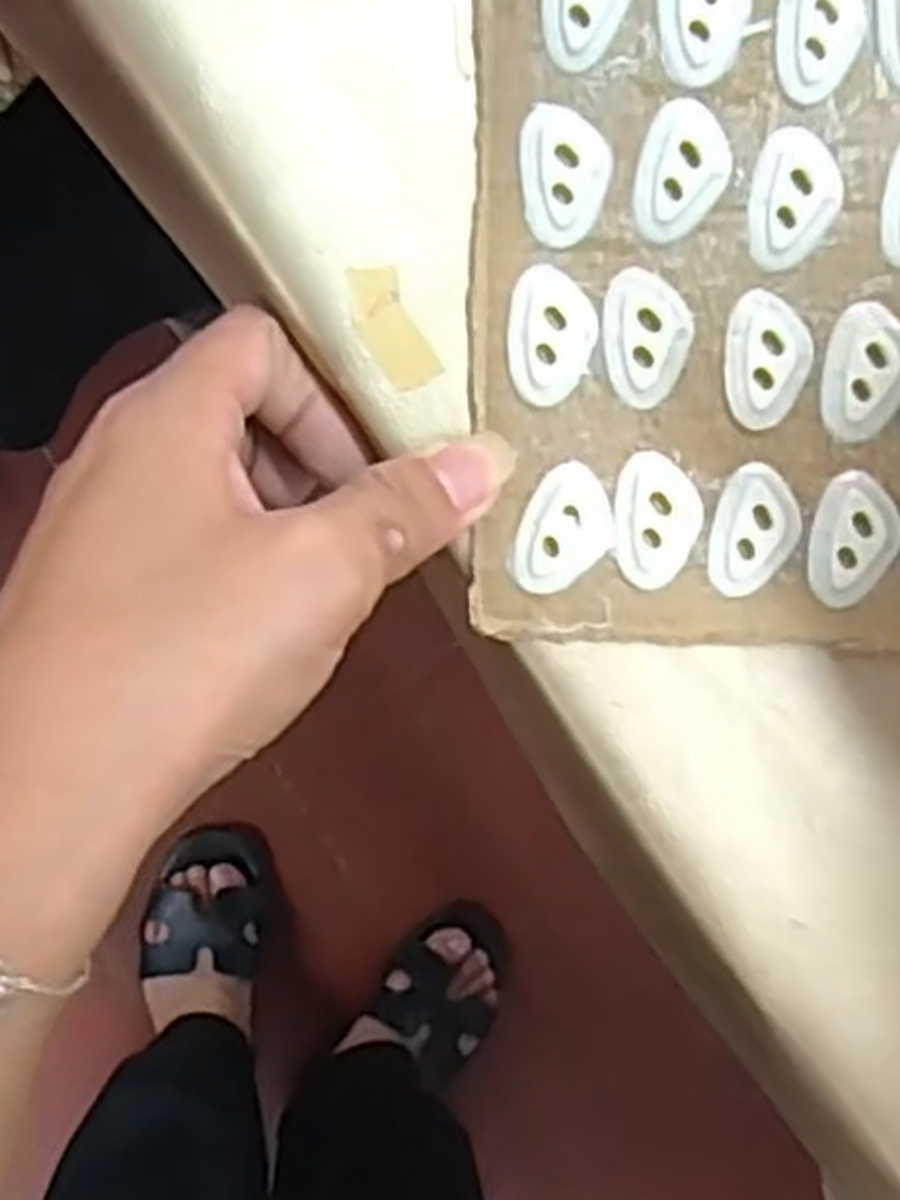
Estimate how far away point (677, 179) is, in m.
0.25
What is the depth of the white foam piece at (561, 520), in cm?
26.0
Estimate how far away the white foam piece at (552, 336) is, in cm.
25.6
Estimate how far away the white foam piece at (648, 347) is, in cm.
25.5
